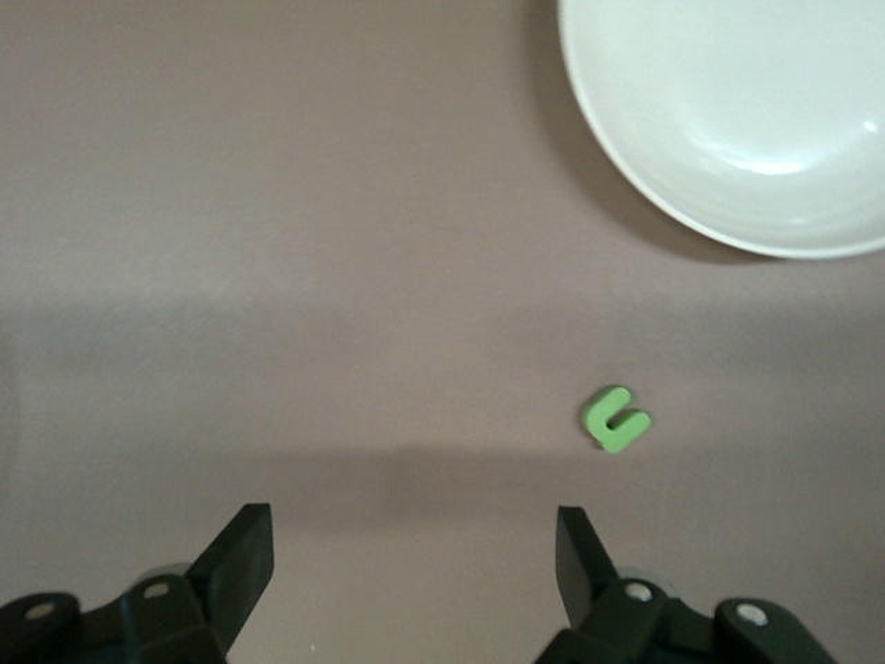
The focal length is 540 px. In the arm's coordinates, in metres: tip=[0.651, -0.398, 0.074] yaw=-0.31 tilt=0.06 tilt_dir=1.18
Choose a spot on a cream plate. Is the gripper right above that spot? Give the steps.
Cream plate: pixel (739, 109)
Going straight down, the gripper lands at: (423, 471)
Gap right in the picture ≈ 0.141 m
Gap up in the picture ≈ 0.157 m
Picture right, in the arm's axes = (cos(yaw), sin(yaw)) = (cos(-0.31), sin(-0.31)) = (0.952, -0.305)
Picture up, in the arm's axes = (-sin(yaw), cos(yaw)) = (0.305, 0.952)
Move = gap right × picture right + gap up × picture up = 0.141 × (0.952, -0.305) + 0.157 × (0.305, 0.952) = (0.182, 0.106) m
Goal = tip + move = (0.651, -0.398) + (0.182, 0.106) = (0.833, -0.292) m
Distance to move = √(0.182² + 0.106²) = 0.211 m
Lined up (within 0.02 m)? 0.211 ≥ 0.02, so no
